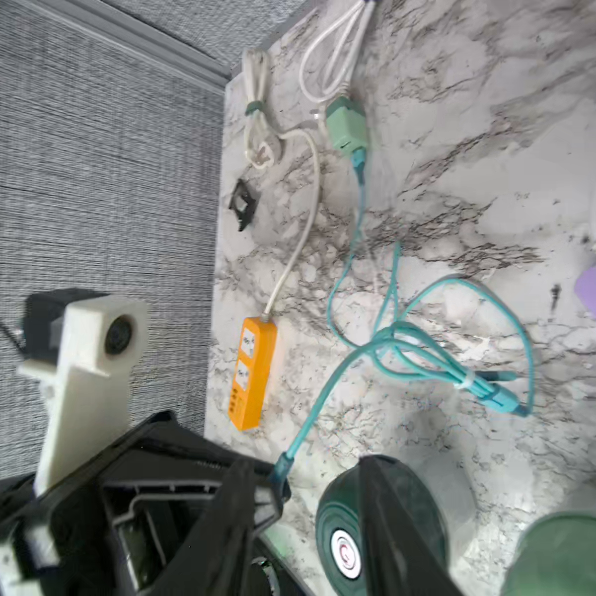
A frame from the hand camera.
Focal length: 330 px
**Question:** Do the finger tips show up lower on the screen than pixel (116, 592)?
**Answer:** No.

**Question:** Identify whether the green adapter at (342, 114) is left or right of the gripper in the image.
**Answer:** The green adapter at (342, 114)? right.

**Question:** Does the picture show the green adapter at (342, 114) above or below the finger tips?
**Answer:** In the picture, the green adapter at (342, 114) is above the finger tips.

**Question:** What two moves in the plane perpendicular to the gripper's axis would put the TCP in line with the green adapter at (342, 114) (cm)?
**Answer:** Move 3.5 cm right and 8.4 cm up.

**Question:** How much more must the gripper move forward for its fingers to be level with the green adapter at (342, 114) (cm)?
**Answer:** About 32.8 cm along the axis.

